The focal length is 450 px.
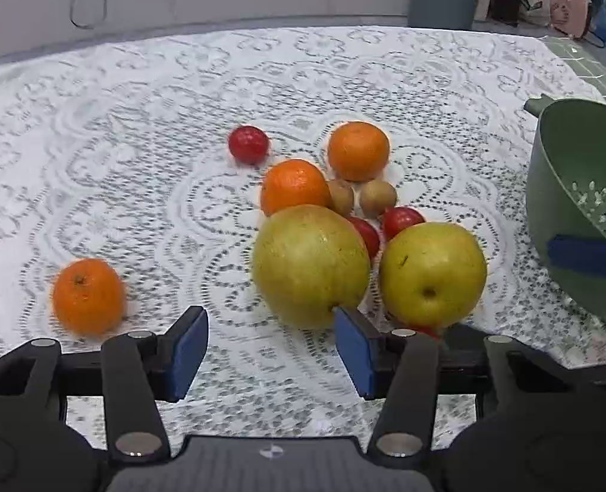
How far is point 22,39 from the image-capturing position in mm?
1227

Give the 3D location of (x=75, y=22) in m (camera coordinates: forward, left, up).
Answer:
(1.252, 0.787, 0.771)

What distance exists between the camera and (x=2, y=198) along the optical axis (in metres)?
0.300

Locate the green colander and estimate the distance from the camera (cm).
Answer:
(584, 193), 34.9 cm

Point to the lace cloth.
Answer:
(31,182)

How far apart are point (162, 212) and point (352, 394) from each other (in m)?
0.180

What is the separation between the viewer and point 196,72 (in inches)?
16.95

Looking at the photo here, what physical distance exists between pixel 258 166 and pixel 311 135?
0.200 ft

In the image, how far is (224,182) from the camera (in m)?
0.329

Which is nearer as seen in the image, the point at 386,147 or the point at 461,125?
the point at 386,147

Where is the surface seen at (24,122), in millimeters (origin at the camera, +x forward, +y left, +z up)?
(365, 276, 119)

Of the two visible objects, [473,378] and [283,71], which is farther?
[283,71]

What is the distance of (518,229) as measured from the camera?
1.048 ft

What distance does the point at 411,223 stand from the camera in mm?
284

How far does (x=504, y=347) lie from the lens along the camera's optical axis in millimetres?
95

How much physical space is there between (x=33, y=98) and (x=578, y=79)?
2.294 ft

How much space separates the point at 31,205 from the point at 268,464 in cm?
32.2

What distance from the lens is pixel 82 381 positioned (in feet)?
0.294

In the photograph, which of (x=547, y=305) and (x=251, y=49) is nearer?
(x=547, y=305)
